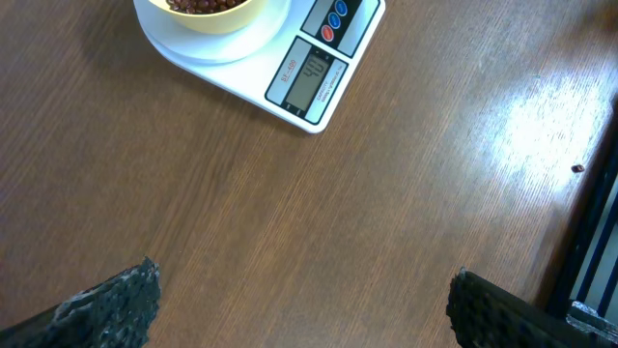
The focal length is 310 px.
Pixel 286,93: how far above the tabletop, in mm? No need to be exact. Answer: Its height is 20 mm.
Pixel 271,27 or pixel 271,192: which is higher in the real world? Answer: It's pixel 271,27.
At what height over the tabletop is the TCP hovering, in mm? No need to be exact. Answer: The tips are 199 mm up.
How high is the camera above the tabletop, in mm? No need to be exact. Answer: The camera is at 297 mm.
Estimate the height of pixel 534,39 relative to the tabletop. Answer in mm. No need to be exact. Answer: It's 0 mm up.
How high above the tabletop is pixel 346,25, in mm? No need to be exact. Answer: It's 18 mm up.
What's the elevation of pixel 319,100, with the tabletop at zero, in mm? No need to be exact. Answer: It's 17 mm up.
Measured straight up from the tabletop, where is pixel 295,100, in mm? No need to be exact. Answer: It's 19 mm up.
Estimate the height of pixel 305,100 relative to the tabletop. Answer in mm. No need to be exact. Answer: It's 18 mm up.
